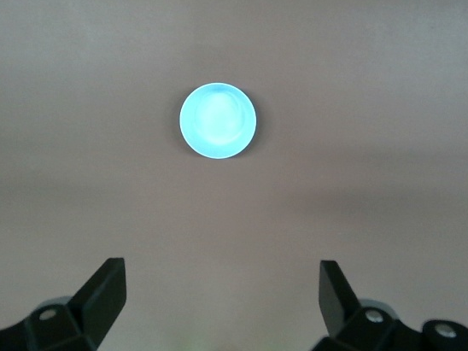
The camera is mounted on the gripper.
> I'm teleoperating. How do I nudge the gripper in its own frame to get to the blue bowl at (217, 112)? Report lengths in mm.
36 left, 72 up, 403 forward
